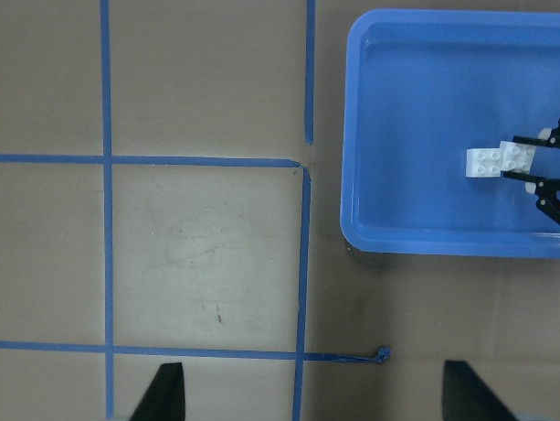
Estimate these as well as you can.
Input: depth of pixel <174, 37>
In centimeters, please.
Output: Depth: 49.5 centimeters.
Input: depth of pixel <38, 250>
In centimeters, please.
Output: Depth: 52.5 centimeters.
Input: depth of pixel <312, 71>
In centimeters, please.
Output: Depth: 49.4 centimeters.
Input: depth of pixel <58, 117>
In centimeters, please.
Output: Depth: 50.8 centimeters.
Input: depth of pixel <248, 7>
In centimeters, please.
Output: Depth: 48.9 centimeters.
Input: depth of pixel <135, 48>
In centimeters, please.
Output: Depth: 49.7 centimeters.
